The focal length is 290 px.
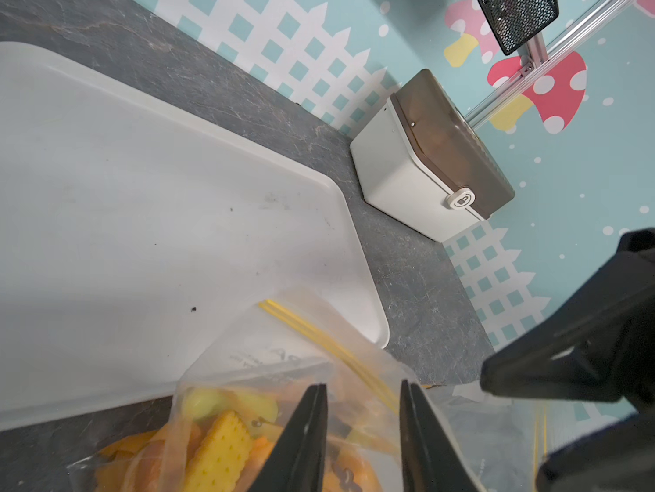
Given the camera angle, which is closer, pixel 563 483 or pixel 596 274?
pixel 563 483

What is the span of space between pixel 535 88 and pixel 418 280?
0.586 meters

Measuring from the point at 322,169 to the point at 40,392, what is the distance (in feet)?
1.387

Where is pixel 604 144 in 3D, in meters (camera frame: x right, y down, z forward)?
(0.614, -0.210, 0.577)

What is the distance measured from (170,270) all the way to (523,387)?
250mm

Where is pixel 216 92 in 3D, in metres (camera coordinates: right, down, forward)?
(-0.151, -0.199, 0.419)

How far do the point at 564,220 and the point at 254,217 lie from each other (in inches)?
26.85

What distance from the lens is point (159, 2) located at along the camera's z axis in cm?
44.0

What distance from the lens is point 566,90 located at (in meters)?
0.642

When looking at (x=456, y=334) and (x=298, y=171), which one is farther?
(x=456, y=334)

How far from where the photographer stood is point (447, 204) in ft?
1.948

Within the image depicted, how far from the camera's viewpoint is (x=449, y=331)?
21.32 inches

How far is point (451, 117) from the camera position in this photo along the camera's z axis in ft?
1.499

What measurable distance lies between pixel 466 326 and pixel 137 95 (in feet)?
2.122

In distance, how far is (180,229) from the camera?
0.277 metres

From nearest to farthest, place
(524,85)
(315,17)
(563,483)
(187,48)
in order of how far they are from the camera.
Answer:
1. (563,483)
2. (187,48)
3. (315,17)
4. (524,85)

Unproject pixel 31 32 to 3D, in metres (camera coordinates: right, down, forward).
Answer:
(-0.254, -0.174, 0.280)

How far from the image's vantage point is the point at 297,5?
19.00 inches

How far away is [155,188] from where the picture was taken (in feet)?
0.919

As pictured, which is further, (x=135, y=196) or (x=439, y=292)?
(x=439, y=292)

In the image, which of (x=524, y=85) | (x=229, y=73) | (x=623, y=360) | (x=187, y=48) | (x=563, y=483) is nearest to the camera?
(x=563, y=483)

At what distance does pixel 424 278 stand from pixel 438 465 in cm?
55.5

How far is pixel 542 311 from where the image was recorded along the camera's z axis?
628 millimetres
